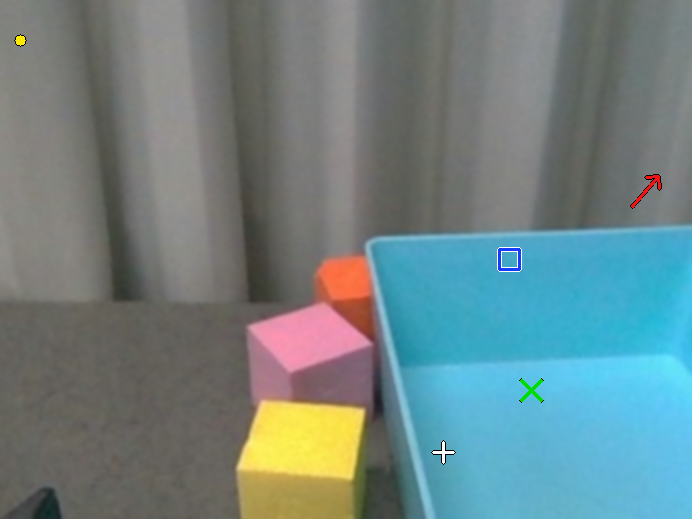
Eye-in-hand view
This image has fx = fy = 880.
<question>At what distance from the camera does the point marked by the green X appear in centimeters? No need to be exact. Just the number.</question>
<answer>60</answer>
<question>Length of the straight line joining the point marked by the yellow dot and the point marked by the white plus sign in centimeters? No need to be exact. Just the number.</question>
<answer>41</answer>
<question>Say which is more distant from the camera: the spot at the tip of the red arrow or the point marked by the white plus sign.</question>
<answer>spot at the tip of the red arrow</answer>
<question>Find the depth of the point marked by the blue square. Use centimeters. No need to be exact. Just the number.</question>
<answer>61</answer>
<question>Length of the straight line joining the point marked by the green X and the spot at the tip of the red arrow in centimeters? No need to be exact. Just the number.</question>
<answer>21</answer>
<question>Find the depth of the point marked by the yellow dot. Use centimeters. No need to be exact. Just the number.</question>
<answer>62</answer>
